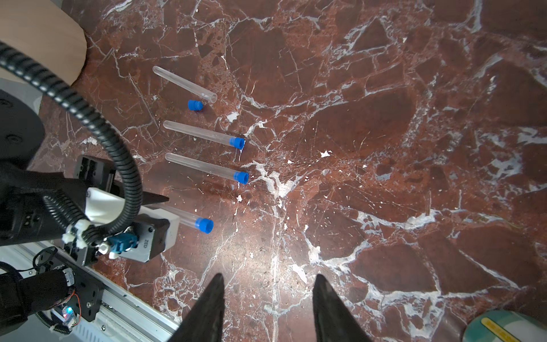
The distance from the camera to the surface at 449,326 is 8.5 inches.
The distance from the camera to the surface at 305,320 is 10.3 inches.
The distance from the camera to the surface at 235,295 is 11.6 inches.
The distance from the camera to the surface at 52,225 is 6.9 inches.
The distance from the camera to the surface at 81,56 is 16.7 inches.
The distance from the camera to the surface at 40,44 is 14.1 inches.
